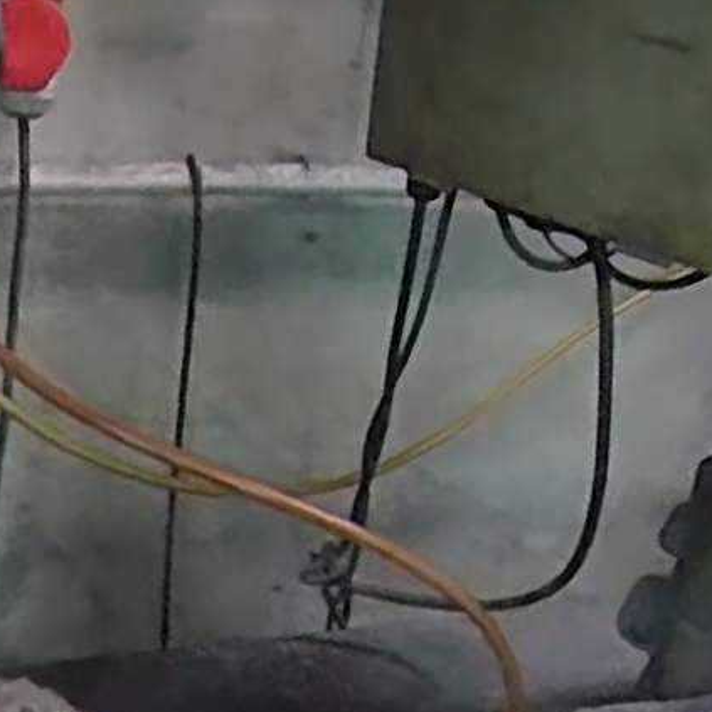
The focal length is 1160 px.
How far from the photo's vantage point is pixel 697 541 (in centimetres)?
89.3

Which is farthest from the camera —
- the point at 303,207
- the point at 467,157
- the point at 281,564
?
the point at 281,564

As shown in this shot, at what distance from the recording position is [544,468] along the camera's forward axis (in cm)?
141.9

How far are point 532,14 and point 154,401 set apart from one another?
65.5 centimetres

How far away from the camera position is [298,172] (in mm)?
1139

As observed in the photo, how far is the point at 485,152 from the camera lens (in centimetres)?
73.3

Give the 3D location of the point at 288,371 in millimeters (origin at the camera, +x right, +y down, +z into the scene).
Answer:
(-74, 16, 1275)

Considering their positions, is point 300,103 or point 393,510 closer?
point 300,103

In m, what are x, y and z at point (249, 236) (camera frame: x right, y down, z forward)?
(-0.109, -0.123, 1.191)

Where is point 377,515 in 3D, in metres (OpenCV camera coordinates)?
(0.027, 0.191, 1.386)

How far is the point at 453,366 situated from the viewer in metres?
1.244

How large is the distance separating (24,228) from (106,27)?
19.0 centimetres

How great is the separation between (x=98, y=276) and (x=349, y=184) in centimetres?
25.8

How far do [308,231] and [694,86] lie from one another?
62.6cm

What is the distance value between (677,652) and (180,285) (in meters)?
0.581

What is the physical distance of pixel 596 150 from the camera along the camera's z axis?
0.657 meters

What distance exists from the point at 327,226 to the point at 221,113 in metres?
0.162

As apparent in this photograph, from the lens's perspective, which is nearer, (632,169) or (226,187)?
(632,169)

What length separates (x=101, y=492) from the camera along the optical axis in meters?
1.198

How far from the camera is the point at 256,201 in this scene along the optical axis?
3.815ft

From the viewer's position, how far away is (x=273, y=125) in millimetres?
1120

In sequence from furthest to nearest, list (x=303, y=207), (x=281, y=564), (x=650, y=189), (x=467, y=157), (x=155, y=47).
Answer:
(x=281, y=564), (x=303, y=207), (x=155, y=47), (x=467, y=157), (x=650, y=189)

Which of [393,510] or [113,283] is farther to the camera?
[393,510]
